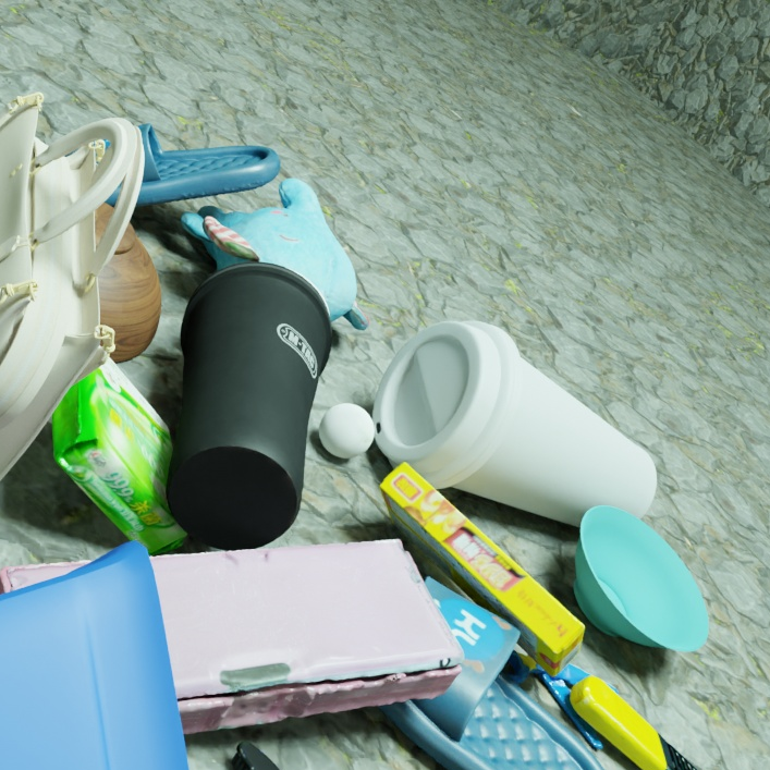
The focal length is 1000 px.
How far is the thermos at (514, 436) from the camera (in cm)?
78.2
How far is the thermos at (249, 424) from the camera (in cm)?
62.3
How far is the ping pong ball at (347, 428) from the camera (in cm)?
73.3
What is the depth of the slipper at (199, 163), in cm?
81.6
